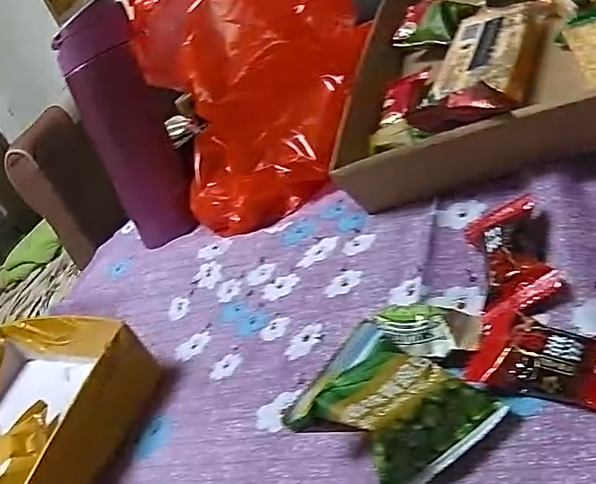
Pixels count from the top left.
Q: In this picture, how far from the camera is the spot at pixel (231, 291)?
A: 35.1 cm
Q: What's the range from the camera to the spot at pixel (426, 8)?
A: 43.4 cm
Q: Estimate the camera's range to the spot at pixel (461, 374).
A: 19.0 cm
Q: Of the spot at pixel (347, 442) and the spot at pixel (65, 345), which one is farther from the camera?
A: The spot at pixel (65, 345)
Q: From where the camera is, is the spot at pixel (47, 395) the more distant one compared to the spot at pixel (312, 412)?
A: Yes
